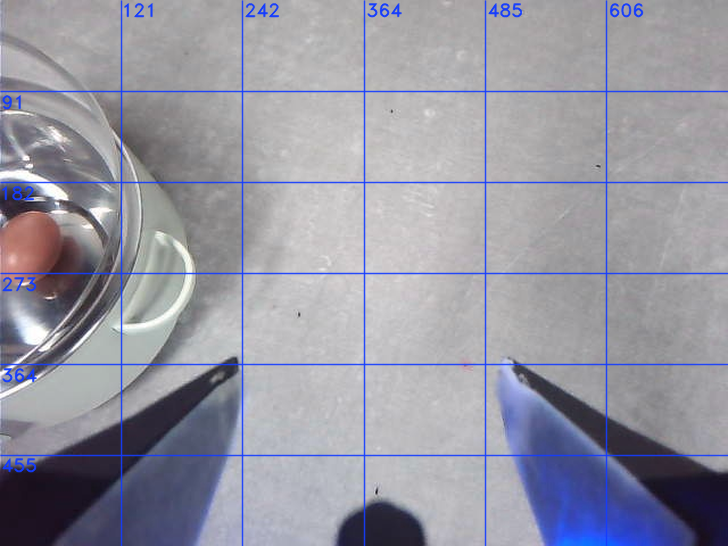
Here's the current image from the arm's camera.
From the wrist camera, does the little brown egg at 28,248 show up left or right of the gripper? Relative to the end effector, the little brown egg at 28,248 falls on the left.
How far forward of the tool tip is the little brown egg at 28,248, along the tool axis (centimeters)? The gripper's remaining advance to be level with the little brown egg at 28,248 is 24.8 cm.
